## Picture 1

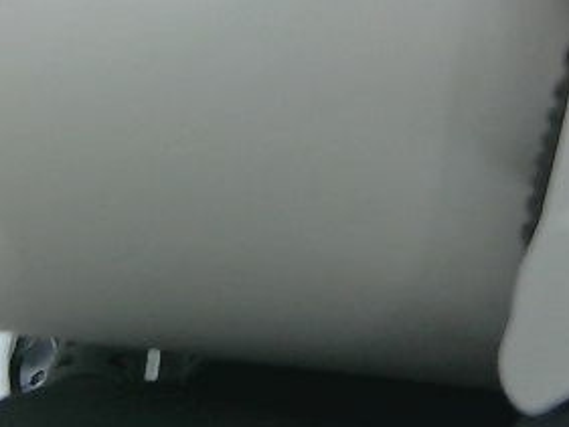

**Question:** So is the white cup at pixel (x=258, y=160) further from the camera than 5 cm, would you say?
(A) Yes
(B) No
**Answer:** (A) Yes

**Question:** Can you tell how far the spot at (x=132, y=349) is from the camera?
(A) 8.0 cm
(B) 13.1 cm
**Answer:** (B) 13.1 cm

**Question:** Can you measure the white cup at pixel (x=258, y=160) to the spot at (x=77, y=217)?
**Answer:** 2.4 cm

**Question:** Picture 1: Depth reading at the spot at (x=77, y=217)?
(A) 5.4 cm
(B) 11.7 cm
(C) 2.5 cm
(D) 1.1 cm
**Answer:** (B) 11.7 cm

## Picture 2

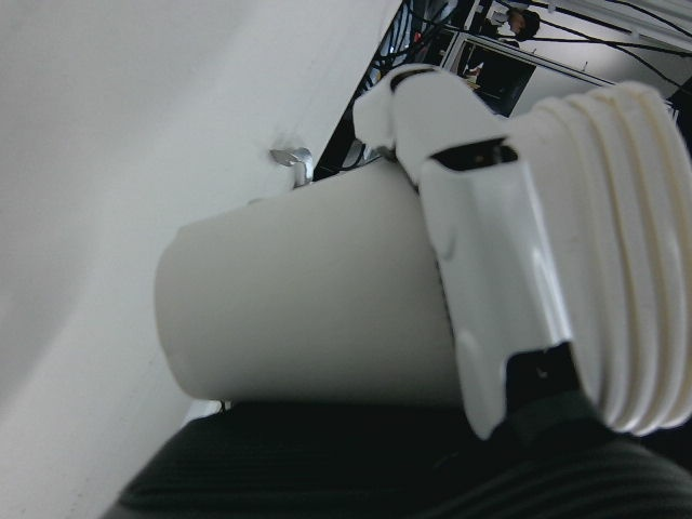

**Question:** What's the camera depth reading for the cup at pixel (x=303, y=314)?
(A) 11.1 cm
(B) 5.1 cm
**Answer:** (A) 11.1 cm

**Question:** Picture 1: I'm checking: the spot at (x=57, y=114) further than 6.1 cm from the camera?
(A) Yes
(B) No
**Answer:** (A) Yes

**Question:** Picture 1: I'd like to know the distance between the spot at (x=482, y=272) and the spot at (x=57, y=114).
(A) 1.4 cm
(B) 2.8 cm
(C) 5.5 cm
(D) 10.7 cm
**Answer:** (C) 5.5 cm

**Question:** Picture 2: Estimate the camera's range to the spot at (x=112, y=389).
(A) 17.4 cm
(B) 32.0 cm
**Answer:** (B) 32.0 cm

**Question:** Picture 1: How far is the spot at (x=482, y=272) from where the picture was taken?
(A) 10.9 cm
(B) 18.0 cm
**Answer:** (A) 10.9 cm

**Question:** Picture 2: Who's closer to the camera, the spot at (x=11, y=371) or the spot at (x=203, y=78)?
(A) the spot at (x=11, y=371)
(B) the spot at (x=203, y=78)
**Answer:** (A) the spot at (x=11, y=371)

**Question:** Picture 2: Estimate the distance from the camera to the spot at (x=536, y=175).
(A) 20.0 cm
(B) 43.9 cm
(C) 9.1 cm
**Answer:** (C) 9.1 cm

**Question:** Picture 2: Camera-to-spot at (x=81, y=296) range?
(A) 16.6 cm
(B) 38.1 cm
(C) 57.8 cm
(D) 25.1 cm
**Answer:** (D) 25.1 cm

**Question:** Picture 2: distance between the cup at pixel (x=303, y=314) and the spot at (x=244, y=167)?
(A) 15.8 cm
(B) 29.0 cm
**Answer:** (B) 29.0 cm

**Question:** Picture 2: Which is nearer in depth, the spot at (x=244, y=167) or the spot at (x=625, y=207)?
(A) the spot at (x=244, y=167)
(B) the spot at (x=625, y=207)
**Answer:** (B) the spot at (x=625, y=207)

